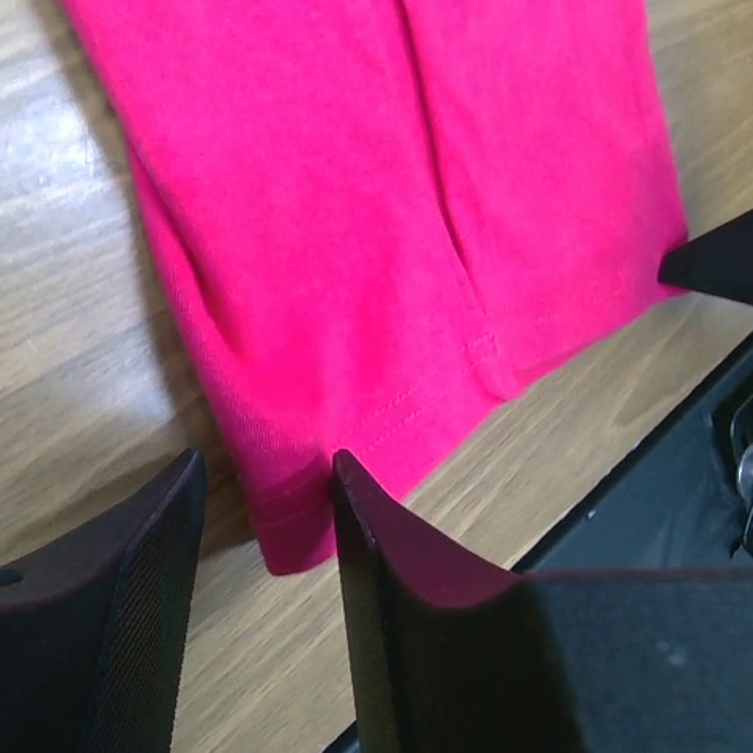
Is the pink t-shirt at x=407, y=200 within 0.8in of the gripper's line of approach? Format: JSON
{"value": false}
Tool tip moves 1.3in along its heading. Still short of the pink t-shirt afterwards? Format: JSON
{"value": true}
